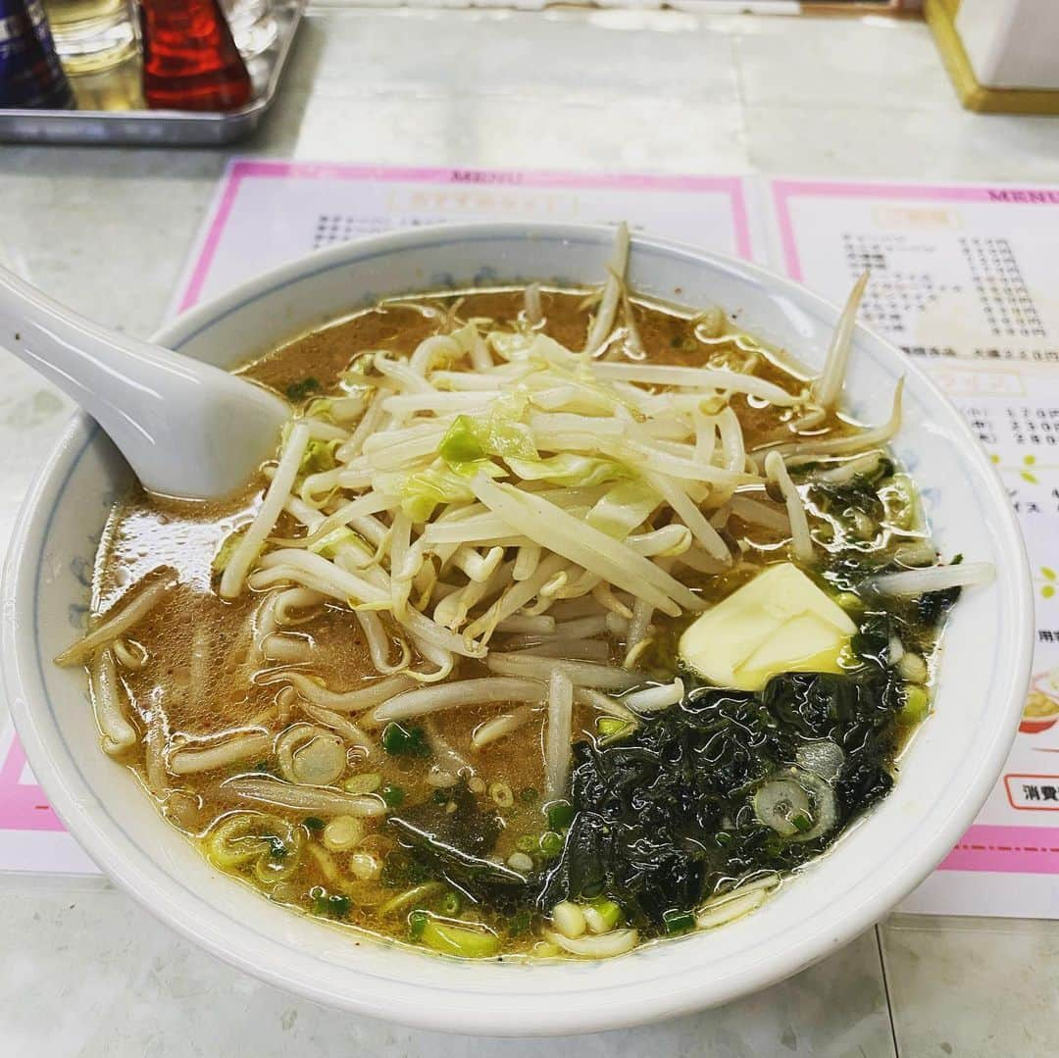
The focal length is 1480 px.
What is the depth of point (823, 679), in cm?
31.6
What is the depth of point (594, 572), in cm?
32.3
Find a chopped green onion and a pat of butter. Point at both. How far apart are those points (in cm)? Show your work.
Chopped green onion: pixel (460, 938), depth ≈ 28.7 cm
Pat of butter: pixel (767, 630), depth ≈ 32.2 cm
Offset in the image plane ≈ 8.7 cm
Depth offset = 32.2 − 28.7 = 3.5 cm
Total distance = √(offset in the image plane² + depth offset²) = √(8.7² + 3.5²) = 9.4 cm
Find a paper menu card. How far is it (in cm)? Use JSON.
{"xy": [437, 195], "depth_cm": 50.0}
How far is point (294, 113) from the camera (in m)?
0.543
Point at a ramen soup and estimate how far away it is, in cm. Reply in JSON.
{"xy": [529, 627], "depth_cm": 32.7}
